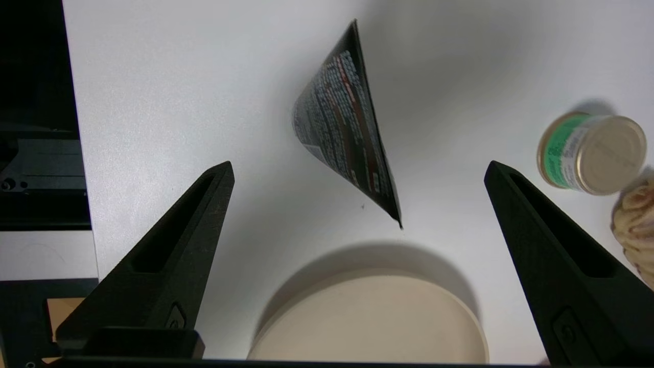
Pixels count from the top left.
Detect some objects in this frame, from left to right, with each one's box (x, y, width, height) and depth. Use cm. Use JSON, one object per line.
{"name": "beige round plate", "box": [248, 270, 240, 93], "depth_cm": 29.6}
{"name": "black snack pouch", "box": [293, 20, 109, 207], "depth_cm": 15.2}
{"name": "small tin can", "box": [538, 112, 108, 83], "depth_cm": 25.5}

